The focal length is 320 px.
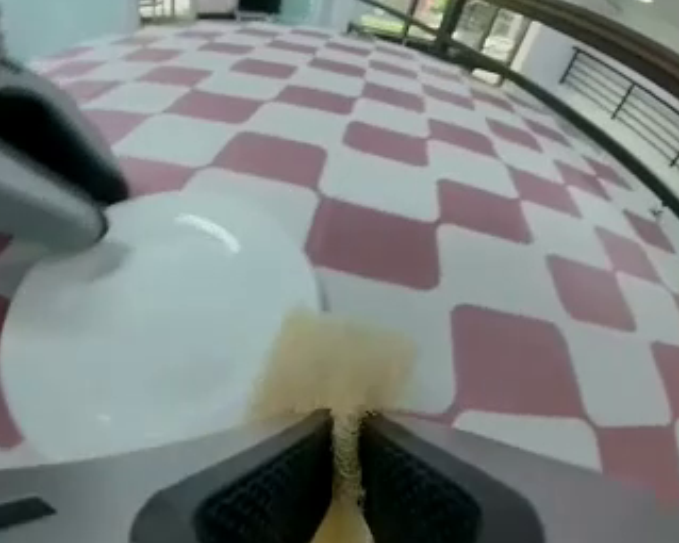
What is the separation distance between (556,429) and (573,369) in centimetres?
4.5

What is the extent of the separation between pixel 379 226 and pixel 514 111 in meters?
0.439

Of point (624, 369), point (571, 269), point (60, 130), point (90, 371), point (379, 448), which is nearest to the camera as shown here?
point (379, 448)

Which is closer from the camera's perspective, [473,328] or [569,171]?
[473,328]

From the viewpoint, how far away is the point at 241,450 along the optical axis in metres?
0.078

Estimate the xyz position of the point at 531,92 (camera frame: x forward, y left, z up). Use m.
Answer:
(0.707, -0.520, 0.481)

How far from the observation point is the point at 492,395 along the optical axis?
0.150m

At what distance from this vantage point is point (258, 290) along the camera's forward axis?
0.162 meters

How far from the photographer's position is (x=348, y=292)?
0.175 meters

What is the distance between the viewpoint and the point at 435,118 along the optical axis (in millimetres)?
360

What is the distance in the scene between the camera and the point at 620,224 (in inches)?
11.60

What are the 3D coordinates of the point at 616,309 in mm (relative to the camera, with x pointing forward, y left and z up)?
(205, -219, -34)

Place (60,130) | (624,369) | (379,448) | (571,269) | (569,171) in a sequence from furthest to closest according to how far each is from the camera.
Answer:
(569,171) > (571,269) > (624,369) > (60,130) > (379,448)

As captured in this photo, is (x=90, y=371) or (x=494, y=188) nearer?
(x=90, y=371)

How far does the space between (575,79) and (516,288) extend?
7.628 m

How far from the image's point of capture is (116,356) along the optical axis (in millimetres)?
126

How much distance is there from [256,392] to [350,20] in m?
1.923

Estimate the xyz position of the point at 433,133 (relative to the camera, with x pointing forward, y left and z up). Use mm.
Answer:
(328, -104, 154)

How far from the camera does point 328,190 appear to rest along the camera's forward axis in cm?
22.9

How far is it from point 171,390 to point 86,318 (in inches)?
2.34

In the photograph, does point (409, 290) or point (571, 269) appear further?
point (571, 269)

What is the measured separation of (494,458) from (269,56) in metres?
0.526

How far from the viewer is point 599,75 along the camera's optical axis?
4.380 meters
